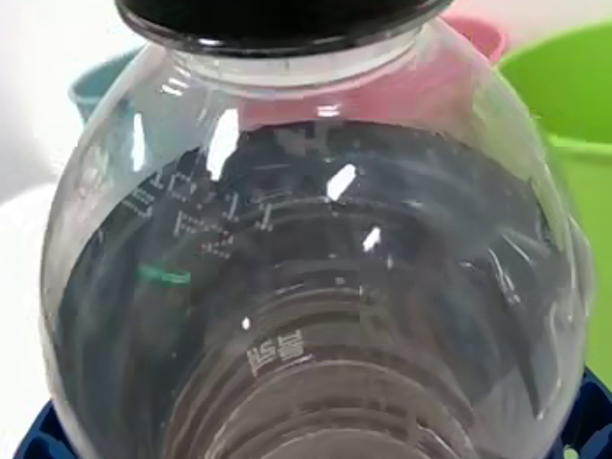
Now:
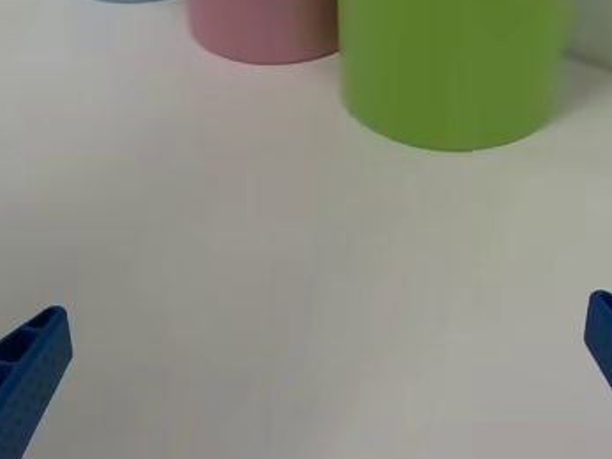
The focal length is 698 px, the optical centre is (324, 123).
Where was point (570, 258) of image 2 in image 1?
out of view
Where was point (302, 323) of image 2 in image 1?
out of view
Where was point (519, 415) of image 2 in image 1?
out of view
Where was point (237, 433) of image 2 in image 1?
out of view
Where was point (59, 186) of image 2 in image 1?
out of view
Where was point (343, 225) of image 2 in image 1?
out of view
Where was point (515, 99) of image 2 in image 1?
out of view
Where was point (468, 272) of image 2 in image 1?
out of view
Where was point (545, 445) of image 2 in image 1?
out of view
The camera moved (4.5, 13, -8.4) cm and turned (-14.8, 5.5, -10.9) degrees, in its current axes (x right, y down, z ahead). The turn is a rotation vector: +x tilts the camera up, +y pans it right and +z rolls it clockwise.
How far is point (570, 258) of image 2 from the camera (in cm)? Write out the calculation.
Match in image 1: out of view, so can't triangulate
Depth: about 36.9 cm
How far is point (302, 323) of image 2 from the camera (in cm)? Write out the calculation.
Match in image 1: out of view, so can't triangulate
Depth: about 33.7 cm
